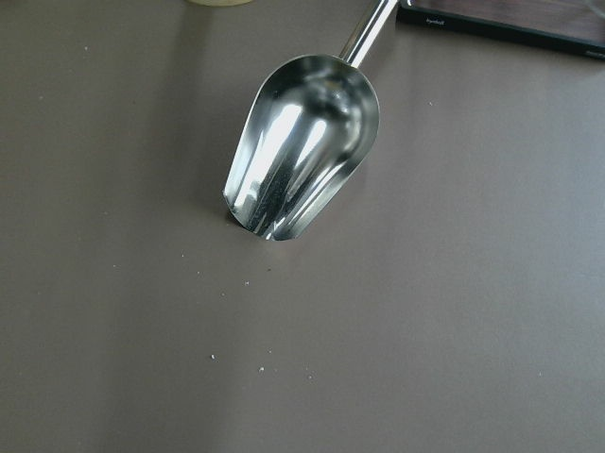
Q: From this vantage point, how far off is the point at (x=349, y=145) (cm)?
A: 34.7
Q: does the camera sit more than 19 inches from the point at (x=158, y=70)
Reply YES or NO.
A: NO
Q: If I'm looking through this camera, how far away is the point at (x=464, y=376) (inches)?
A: 13.7
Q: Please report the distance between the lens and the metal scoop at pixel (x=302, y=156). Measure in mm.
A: 345
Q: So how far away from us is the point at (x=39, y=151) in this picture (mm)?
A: 362
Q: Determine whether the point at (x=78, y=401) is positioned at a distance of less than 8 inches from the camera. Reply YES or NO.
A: NO
